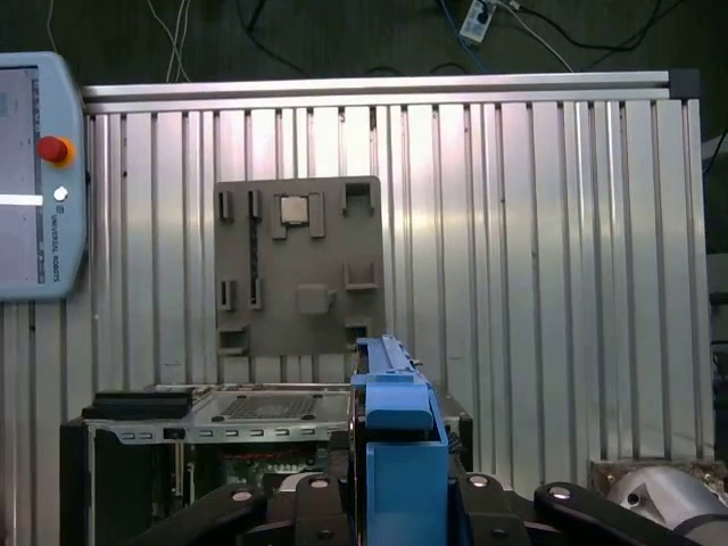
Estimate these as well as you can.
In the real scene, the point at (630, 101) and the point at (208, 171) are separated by 547 millimetres, point to point.
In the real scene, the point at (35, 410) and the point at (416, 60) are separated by 1345 millimetres, point to point.
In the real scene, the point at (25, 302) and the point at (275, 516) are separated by 618 millimetres, point to point.
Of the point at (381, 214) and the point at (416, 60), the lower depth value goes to the point at (381, 214).
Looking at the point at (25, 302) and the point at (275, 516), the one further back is the point at (25, 302).
